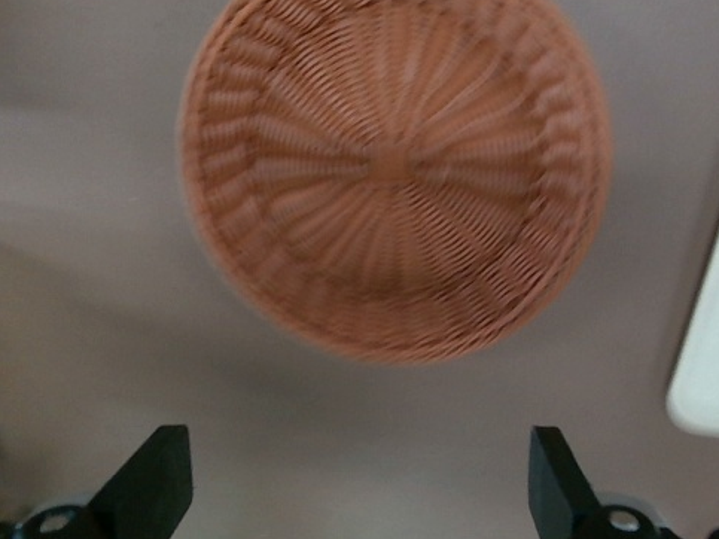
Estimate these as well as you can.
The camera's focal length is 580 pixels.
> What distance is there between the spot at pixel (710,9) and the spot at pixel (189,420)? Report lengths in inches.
~21.5 in.
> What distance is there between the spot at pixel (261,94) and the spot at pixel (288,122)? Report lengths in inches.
~1.1 in.
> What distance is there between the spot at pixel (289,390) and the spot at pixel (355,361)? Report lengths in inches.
~2.8 in.
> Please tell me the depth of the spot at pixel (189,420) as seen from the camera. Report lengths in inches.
~22.3 in.
